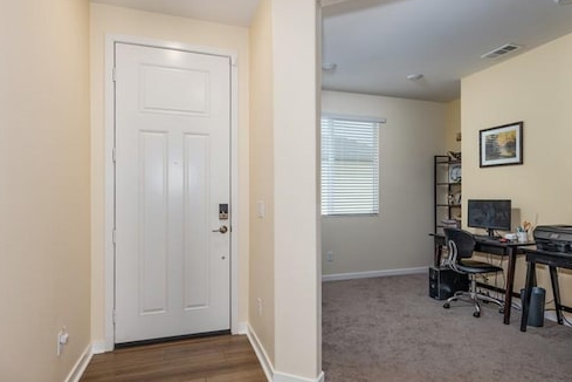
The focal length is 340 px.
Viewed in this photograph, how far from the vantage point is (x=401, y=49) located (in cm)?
333

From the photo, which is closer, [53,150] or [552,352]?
[53,150]

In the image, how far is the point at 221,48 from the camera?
2.93 metres

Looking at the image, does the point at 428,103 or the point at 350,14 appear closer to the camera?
the point at 350,14

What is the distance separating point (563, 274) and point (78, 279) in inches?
162

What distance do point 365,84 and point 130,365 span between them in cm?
397

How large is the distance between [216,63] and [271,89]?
0.98m

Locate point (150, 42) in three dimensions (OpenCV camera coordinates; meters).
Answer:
(-1.08, -1.19, 2.79)

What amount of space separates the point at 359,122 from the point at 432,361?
3358mm

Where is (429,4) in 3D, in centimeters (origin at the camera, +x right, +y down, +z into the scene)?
(112, -145, 252)

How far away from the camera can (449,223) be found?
4.47 metres

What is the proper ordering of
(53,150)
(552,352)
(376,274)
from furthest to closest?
(376,274) → (552,352) → (53,150)

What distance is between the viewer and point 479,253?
398 cm

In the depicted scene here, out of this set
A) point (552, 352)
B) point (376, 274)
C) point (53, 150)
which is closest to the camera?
point (53, 150)

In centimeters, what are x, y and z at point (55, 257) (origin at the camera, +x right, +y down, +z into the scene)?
(-127, 37, 197)

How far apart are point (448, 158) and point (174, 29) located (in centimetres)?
418

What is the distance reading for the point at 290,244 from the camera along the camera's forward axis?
209 cm

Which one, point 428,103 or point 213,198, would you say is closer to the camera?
point 213,198

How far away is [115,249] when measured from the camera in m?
2.71

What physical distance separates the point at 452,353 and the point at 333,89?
11.6 feet

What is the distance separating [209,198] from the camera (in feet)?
9.49

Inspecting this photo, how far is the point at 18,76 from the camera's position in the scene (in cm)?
155

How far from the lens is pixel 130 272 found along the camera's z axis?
2741 millimetres
